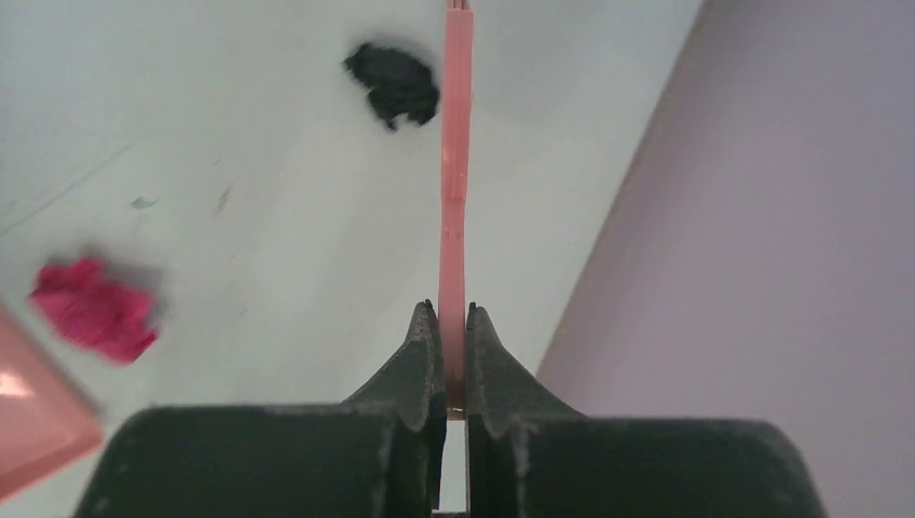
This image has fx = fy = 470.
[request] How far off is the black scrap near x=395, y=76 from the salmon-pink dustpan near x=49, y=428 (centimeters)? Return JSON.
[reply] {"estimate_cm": 33.9}
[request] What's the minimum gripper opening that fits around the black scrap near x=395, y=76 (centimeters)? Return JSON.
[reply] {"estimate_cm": 4.6}
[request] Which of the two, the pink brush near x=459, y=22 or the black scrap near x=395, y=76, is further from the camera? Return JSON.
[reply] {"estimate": "black scrap"}
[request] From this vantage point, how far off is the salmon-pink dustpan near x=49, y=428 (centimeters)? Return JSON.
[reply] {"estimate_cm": 31.6}
